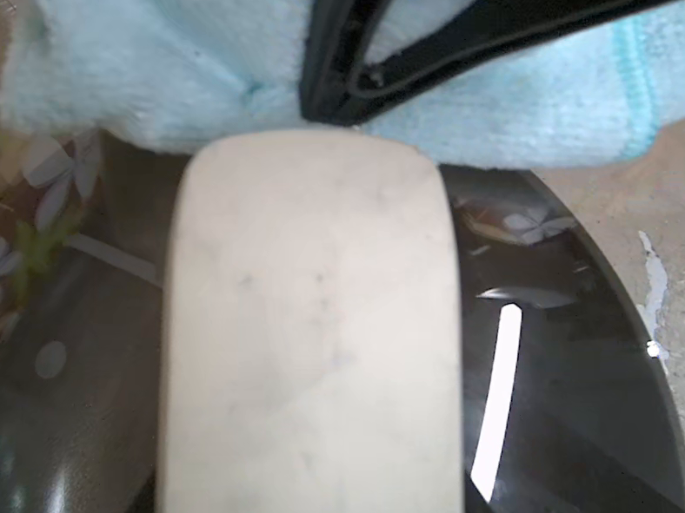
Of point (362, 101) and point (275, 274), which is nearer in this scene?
point (275, 274)

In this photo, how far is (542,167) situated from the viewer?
0.429 ft

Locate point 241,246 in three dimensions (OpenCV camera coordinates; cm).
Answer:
(-1.3, -0.2, 7.7)

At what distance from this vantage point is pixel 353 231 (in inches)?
3.11

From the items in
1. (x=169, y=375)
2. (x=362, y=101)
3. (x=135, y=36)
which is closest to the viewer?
(x=169, y=375)

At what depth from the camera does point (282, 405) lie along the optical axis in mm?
75

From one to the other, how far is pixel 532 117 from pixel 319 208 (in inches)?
2.55

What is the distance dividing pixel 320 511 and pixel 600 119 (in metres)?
0.093

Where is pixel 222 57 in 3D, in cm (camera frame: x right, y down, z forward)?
(-2.2, -3.5, 10.3)

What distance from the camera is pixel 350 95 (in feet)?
0.369

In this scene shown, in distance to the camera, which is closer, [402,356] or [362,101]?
[402,356]

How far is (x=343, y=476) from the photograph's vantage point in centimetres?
7.5

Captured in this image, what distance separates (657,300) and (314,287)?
0.289 metres

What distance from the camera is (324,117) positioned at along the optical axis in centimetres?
11.8

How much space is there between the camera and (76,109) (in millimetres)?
99

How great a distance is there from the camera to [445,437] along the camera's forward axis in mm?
78

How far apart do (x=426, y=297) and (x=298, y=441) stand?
0.023 metres

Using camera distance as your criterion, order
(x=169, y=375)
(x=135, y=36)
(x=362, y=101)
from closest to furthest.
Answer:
(x=169, y=375) → (x=135, y=36) → (x=362, y=101)

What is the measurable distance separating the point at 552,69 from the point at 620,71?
0.047 ft

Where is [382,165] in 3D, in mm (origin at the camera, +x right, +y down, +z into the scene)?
(6, -12, 82)

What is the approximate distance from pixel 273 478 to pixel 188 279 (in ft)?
0.082

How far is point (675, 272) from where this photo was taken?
31.5 cm
